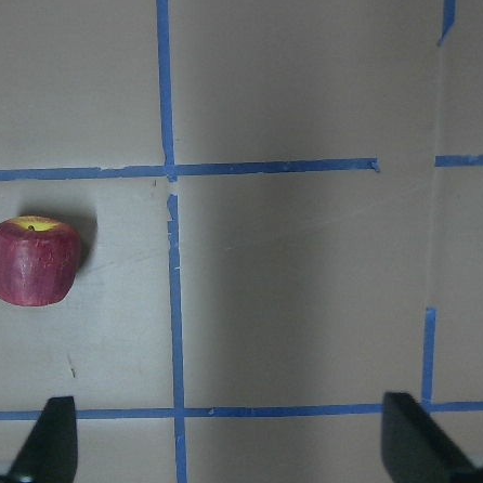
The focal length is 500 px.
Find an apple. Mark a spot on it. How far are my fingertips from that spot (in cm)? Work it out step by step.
Where the fingertips would meet: pixel (226, 405), depth: about 16.0 cm
Apple: pixel (34, 255), depth: about 40.0 cm
Forward = object depth - fingertip depth = 40.0 - 16.0 = 24.0 cm
Right of the fingertips: about -13.4 cm
Down from the fingertips: about -3.4 cm
Distance = sqrt(forward^2 + right^2 + down^2) = sqrt(24.0^2 + (-13.4)^2 + (-3.4)^2) = 27.7 cm
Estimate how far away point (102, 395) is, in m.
0.50
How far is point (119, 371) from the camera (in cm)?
49.2
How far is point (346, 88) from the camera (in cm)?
43.8
